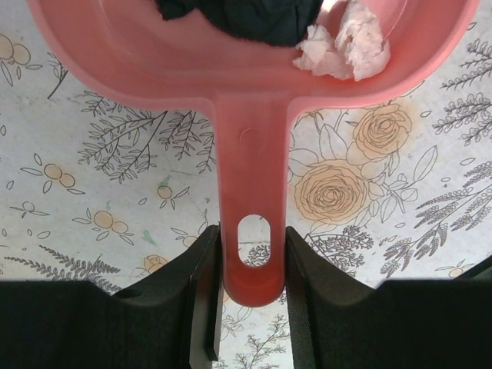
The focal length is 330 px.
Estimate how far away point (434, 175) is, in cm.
16.8
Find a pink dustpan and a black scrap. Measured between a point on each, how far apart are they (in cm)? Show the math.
Pink dustpan: pixel (250, 115), depth ≈ 11.2 cm
Black scrap: pixel (238, 16), depth ≈ 12.0 cm
Difference across the image ≈ 3.8 cm
Depth difference = 12.0 - 11.2 = 0.8 cm
Distance = √(difference across the image² + depth difference²) = √(3.8² + 0.8²) = 3.9 cm
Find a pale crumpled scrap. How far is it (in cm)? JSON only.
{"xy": [346, 46], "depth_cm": 11.5}
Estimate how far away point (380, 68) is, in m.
0.117
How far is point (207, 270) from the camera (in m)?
0.094
